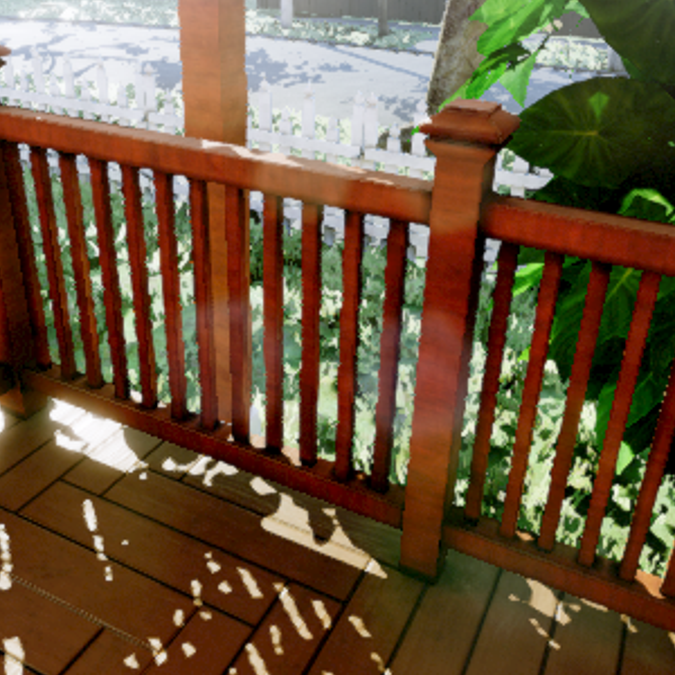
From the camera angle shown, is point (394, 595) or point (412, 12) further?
point (412, 12)

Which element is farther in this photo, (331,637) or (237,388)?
(237,388)

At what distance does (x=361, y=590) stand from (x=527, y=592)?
0.38 metres

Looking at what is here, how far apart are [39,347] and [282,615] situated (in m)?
1.02

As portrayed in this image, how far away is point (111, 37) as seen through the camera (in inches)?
635

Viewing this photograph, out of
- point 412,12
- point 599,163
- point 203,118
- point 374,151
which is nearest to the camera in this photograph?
point 599,163

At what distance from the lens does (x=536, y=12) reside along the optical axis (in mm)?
2289

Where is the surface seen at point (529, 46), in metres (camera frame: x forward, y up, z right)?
(16.78, 7.14, 4.70)

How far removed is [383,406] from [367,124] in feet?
12.6

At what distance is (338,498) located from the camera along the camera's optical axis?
1.76 metres

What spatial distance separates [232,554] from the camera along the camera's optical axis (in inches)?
70.7

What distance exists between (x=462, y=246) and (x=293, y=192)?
1.20 feet

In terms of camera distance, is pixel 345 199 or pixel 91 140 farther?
pixel 91 140

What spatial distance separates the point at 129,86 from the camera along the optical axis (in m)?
10.9

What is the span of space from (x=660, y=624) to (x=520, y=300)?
3578 mm

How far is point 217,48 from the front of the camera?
2.34 m

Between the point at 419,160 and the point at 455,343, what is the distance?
150 inches

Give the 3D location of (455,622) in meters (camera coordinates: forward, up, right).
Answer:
(1.65, -0.61, 0.26)

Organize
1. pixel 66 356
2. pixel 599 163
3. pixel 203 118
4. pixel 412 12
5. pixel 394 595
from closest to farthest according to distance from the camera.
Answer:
1. pixel 599 163
2. pixel 394 595
3. pixel 66 356
4. pixel 203 118
5. pixel 412 12

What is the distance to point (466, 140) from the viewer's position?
1.20 m

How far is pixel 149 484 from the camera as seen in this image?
199cm

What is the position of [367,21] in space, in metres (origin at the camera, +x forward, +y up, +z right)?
(20.00, 9.22, 0.89)

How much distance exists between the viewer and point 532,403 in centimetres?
143
